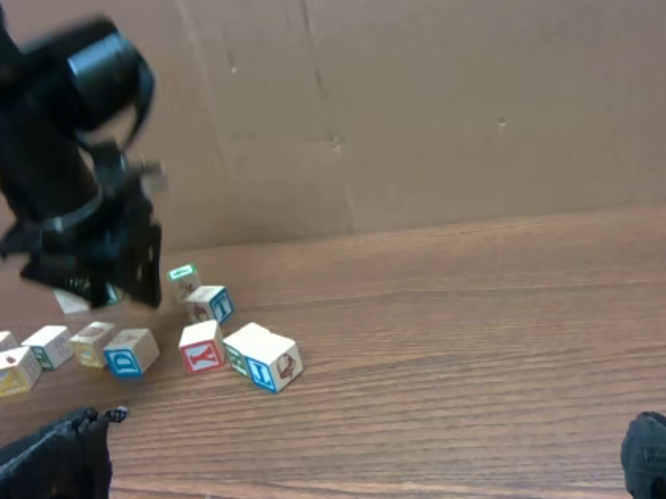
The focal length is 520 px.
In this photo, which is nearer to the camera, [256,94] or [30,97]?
[30,97]

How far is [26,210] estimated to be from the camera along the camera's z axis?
37.1 cm

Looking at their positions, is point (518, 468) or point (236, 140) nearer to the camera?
point (518, 468)

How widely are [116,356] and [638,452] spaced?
45.8cm

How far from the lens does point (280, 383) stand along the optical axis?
0.404 metres

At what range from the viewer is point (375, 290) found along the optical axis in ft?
1.694

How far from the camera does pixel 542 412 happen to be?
322 millimetres

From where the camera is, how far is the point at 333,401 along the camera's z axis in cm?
38.1

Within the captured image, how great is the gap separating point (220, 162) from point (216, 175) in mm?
18

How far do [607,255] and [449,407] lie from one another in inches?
9.63

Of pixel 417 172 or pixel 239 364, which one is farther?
pixel 417 172

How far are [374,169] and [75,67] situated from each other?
0.340m

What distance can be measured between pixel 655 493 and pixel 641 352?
0.317m

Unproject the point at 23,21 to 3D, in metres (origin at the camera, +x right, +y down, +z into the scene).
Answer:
(-0.370, -0.274, 0.648)

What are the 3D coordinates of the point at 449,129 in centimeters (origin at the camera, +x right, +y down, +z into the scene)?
(13.2, -13.5, 57.2)

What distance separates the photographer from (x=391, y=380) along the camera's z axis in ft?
1.265

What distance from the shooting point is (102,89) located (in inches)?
14.47

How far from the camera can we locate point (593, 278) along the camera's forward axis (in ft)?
1.449

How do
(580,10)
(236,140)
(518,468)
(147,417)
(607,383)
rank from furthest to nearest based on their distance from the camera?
(236,140) > (580,10) > (147,417) > (607,383) > (518,468)

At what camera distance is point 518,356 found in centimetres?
37.5

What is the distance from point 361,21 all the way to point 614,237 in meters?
0.346

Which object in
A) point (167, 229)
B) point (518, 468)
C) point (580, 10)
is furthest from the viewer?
point (167, 229)

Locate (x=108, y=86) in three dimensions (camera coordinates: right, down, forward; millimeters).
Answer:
(-154, -113, 370)
